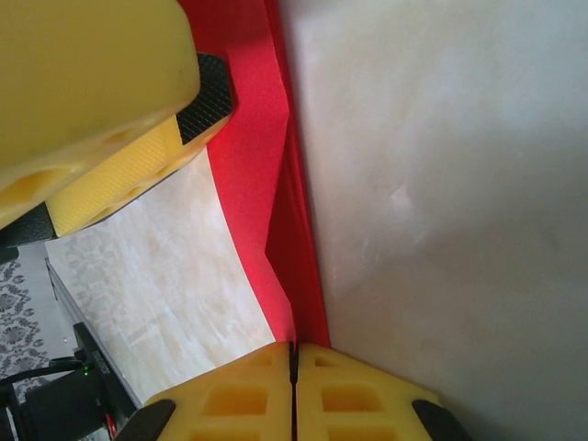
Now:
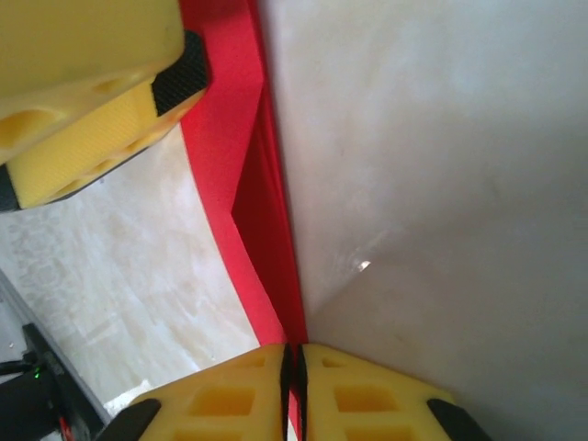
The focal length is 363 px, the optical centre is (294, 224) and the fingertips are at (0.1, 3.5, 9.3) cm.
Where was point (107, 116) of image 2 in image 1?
[132, 147]
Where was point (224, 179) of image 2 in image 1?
[253, 214]
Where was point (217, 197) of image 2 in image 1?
[246, 231]
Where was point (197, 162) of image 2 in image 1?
[225, 190]
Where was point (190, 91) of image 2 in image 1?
[215, 117]
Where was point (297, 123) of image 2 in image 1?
[324, 153]
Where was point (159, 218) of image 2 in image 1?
[190, 238]
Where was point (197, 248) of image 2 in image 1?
[226, 271]
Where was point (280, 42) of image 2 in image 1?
[306, 69]
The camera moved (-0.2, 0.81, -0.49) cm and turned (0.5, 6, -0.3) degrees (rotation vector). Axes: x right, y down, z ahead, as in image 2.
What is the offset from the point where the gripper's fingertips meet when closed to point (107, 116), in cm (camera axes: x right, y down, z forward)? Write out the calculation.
Same point in image 1: (132, 147)
Lens distortion: small
With the camera's turn undone = (132, 147) rotated by (-0.5, -6, 0.3) degrees = (85, 145)
Parallax in y = 145 - 116 = 29 px
Pixels from centre = 145 - 224 = -79 px
Depth = (focal length * move down - pixels from centre * move ahead) / parallax = (363 * 0.81 - (-79) * (-0.49)) / 29 = (294.03 - 38.71) / 29 = 255.32 / 29 = 8.8 cm
Right of the camera = (x - centre x) * depth / focal length = (107 - 294) * 8.8 / 363 = -4.5 cm
Down from the camera = (y - centre y) * depth / focal length = (116 - 224) * 8.8 / 363 = -2.6 cm
From the fingertips = (right, down, depth) - fingertips = (-4.5, -2.6, 8.8) - (0.1, 3.5, 9.3) = (-4.6, -6.1, -0.5) cm
Is that point where the fingertips would close? no
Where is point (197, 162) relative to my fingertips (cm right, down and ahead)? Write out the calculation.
Same point in image 1: (225, 190)
Lens distortion: small
With the camera's turn undone = (225, 190) rotated by (-0.5, -6, 0.3) degrees = (185, 192)
Parallax in y = 192 - 162 = 30 px
Pixels from centre = 192 - 224 = -32 px
Depth = (focal length * move down - pixels from centre * move ahead) / parallax = (363 * 0.81 - (-32) * (-0.49)) / 30 = (294.03 - 15.68) / 30 = 278.35 / 30 = 9.3 cm
Right of the camera = (x - centre x) * depth / focal length = (197 - 294) * 9.3 / 363 = -2.5 cm
Down from the camera = (y - centre y) * depth / focal length = (162 - 224) * 9.3 / 363 = -1.6 cm
From the fingertips = (right, down, depth) - fingertips = (-2.5, -1.6, 9.3) - (0.1, 3.5, 9.3) = (-2.6, -5.1, 0.0) cm
Is that point where the fingertips would close? no
